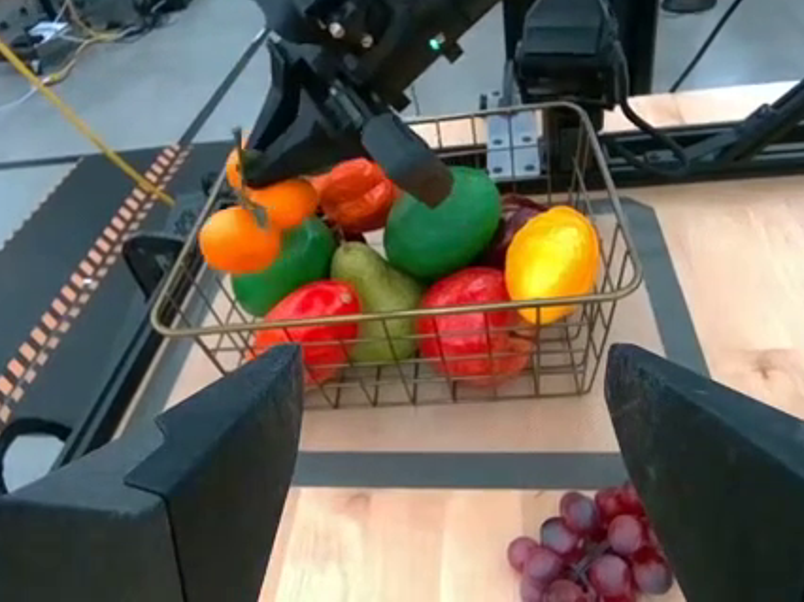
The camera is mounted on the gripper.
**Teleop check — nudging the hand 20 centimeters forward, would it still be short of the basket at <502, 359>? (Y/N)**
Y.

**Is the basket at <502, 359> positioned to the left or right of the gripper in this frame?**
Right.

